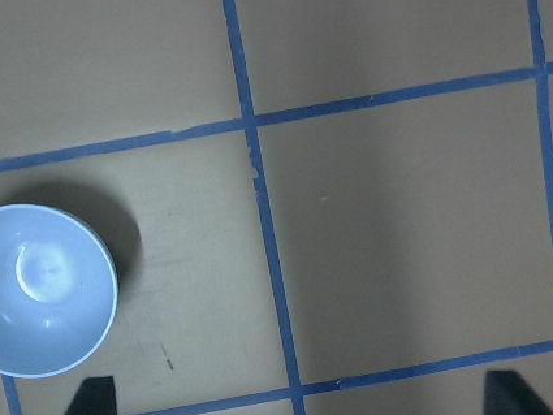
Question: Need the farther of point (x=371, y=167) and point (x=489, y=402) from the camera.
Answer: point (x=371, y=167)

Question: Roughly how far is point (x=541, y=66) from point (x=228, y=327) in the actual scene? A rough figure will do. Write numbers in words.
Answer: thirty-four centimetres

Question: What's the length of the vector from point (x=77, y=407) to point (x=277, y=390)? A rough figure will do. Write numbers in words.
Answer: forty-four centimetres

